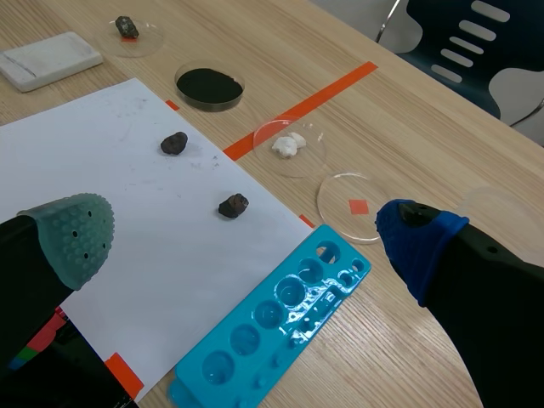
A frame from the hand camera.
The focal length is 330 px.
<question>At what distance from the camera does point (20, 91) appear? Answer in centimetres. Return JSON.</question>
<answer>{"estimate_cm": 36.7}</answer>
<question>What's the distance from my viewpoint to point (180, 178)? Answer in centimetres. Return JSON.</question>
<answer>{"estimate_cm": 35.1}</answer>
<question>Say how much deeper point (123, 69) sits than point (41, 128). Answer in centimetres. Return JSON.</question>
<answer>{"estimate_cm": 7.4}</answer>
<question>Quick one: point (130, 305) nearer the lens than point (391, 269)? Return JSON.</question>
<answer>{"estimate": true}</answer>
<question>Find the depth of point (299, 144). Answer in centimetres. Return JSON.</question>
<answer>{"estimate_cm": 40.2}</answer>
